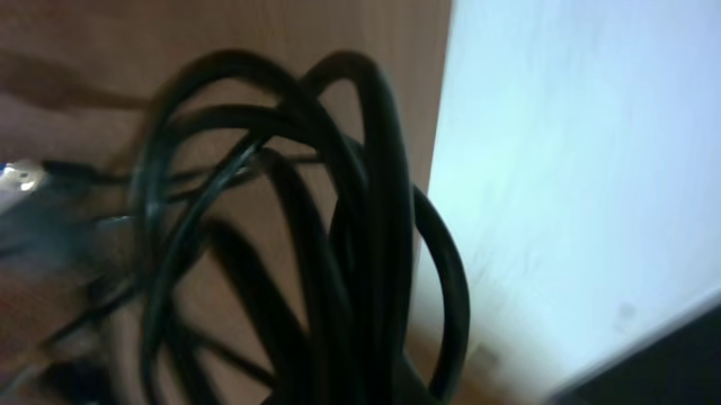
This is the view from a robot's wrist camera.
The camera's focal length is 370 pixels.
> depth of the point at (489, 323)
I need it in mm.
762
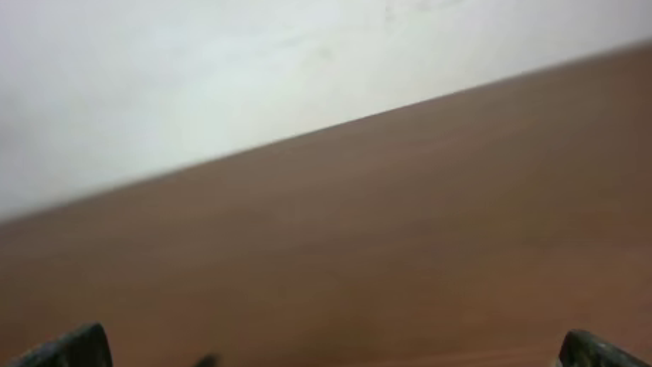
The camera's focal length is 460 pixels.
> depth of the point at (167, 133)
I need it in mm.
666
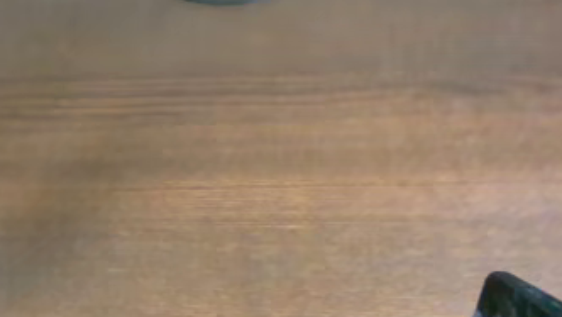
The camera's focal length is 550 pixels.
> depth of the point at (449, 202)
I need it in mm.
416
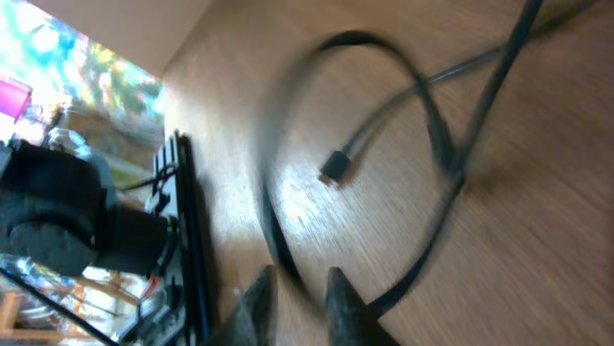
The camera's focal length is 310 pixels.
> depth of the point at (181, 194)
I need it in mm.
360
